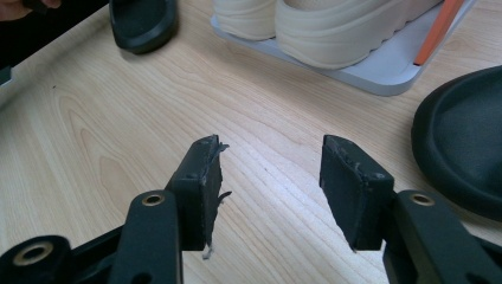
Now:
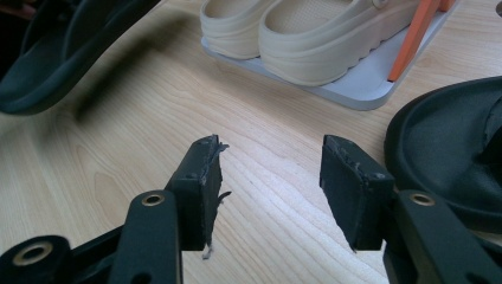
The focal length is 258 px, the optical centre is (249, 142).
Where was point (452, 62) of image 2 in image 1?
[484, 45]
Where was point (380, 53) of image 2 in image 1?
[405, 35]
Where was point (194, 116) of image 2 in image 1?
[204, 100]
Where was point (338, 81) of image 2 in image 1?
[359, 64]
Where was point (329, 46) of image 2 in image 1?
[353, 25]
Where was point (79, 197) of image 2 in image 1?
[85, 181]
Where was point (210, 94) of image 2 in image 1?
[220, 76]
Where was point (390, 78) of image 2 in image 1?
[416, 62]
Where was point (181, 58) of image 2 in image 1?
[189, 39]
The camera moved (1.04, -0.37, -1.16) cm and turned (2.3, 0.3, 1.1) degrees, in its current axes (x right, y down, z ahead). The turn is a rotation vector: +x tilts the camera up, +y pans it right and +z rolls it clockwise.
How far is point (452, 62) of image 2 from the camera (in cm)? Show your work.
In image 1: (484, 45)
Lens distortion: small
With the camera's turn undone = (484, 45) rotated by (-2.3, -0.3, -1.1) degrees = (476, 53)
Shift in x = 476 - 452 = 24 px
Pixels from centre = 476 - 249 = 227 px
Depth = (focal length × move right - pixels from centre × move ahead) / shift = (258 × 1.04 - 227 × (-1.16)) / 24 = (268.32 - (-263.32)) / 24 = 531.64 / 24 = 22.2 cm
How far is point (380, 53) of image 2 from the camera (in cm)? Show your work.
In image 1: (405, 35)
Lens distortion: small
With the camera's turn undone = (405, 35) rotated by (-2.3, -0.3, -1.1) degrees = (399, 44)
Shift in x = 399 - 380 = 19 px
Pixels from centre = 399 - 249 = 150 px
Depth = (focal length × move right - pixels from centre × move ahead) / shift = (258 × 1.04 - 150 × (-1.16)) / 19 = (268.32 - (-174)) / 19 = 442.32 / 19 = 23.3 cm
